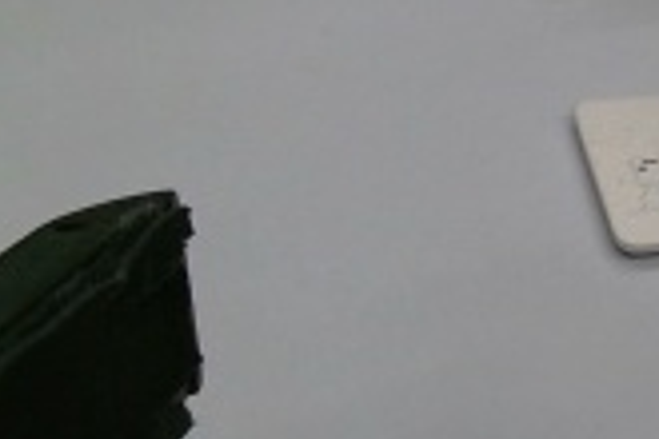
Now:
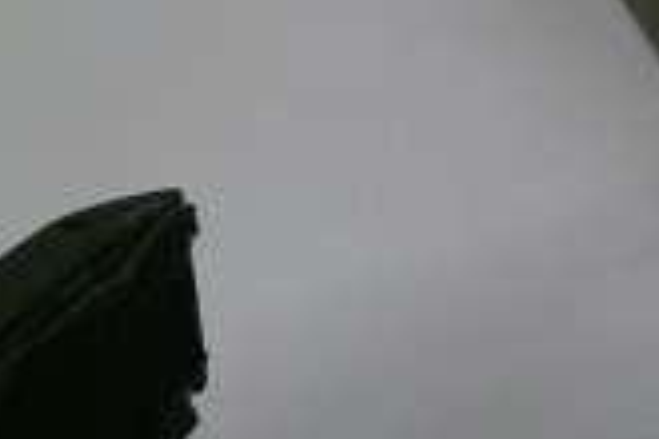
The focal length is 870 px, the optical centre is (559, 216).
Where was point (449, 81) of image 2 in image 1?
out of view
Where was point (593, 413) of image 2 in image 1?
[639, 84]
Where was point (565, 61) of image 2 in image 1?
out of view
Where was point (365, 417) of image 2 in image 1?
[476, 84]
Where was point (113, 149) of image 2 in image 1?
out of view
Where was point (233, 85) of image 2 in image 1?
out of view
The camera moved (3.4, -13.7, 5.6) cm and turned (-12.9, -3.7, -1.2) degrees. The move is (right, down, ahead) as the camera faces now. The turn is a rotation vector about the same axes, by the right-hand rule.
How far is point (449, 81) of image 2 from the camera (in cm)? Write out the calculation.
Same point in image 1: out of view, so can't triangulate
Estimated depth ≈ 23.4 cm
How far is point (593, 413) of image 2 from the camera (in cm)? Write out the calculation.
Same point in image 1: (639, 84)
Lens distortion: small
Corrected for the turn = (639, 84) rotated by (12.9, 3.7, 1.2) degrees = (708, -127)
Parallax in y = -127 - 413 = -540 px
Pixels from centre = -127 - 216 = -343 px
Depth = (focal length × move down - pixels from centre × move ahead) / parallax = (870 × (-13.7) - (-343) × 5.6) / (-540) = (-11919 - (-1920.8)) / (-540) = -9998.2 / (-540) = 18.5 cm
